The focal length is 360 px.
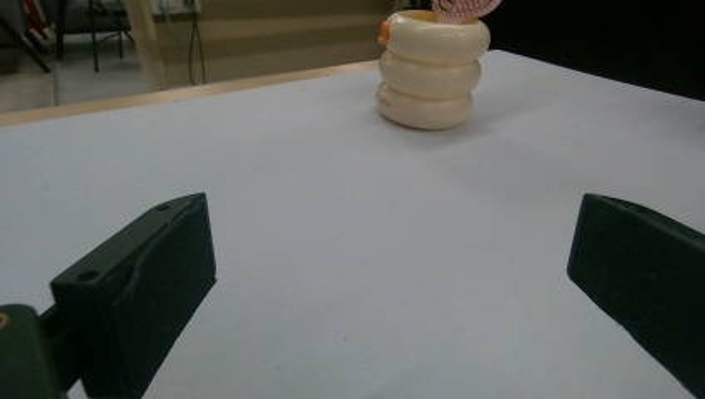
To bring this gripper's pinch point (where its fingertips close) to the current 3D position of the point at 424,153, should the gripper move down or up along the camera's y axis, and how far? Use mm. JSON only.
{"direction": "up", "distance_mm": 50}

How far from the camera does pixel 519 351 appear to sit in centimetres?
17.2

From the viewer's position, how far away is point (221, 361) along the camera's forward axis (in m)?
0.161

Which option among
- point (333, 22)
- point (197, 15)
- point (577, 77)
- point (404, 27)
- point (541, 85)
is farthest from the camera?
point (333, 22)

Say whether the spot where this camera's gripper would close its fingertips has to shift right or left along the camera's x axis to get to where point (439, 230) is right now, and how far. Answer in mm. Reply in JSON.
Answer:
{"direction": "right", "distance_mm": 49}

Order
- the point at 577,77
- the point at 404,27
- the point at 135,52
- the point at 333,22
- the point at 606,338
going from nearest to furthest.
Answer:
the point at 606,338, the point at 404,27, the point at 577,77, the point at 333,22, the point at 135,52

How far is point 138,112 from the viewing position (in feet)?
1.221

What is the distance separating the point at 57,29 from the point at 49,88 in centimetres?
70.0

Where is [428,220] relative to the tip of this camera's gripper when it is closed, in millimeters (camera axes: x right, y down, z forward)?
(43, 7, 138)

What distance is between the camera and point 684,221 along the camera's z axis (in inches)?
10.52

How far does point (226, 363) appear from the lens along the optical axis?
0.160 m

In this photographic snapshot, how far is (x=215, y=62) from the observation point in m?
1.475

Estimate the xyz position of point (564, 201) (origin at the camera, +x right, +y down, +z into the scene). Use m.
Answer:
(0.165, 0.001, 0.279)

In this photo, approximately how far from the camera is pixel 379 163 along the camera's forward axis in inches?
12.27

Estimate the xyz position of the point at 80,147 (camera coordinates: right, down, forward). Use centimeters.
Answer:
(-23.2, -4.5, 30.6)

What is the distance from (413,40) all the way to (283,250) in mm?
225

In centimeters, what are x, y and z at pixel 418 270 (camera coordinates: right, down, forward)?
(3.8, 4.1, 21.2)

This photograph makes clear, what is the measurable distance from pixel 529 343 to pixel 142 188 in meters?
0.267

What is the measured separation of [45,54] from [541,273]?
3.949 m

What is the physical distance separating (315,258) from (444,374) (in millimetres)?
94

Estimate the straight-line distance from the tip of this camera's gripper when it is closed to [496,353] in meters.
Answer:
0.105

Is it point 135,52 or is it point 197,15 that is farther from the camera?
point 135,52

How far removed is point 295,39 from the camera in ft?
5.135

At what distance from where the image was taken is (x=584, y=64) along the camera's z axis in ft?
2.447

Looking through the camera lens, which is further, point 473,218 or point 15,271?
point 473,218

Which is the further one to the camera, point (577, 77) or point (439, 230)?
point (577, 77)

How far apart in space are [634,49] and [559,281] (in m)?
0.686
